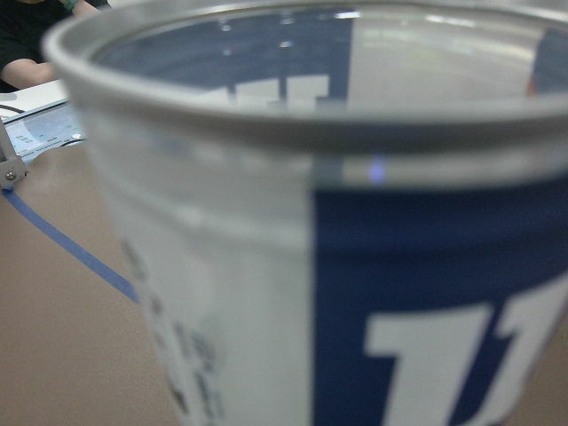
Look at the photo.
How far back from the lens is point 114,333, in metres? 0.277 m, roughly.
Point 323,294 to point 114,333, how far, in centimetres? The distance is about 22.5 cm.
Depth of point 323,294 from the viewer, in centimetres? Depth: 9.8 cm.
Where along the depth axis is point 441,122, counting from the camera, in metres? 0.120 m from the camera.
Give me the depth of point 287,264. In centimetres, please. Around 9.9 cm.
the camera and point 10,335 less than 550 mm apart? yes
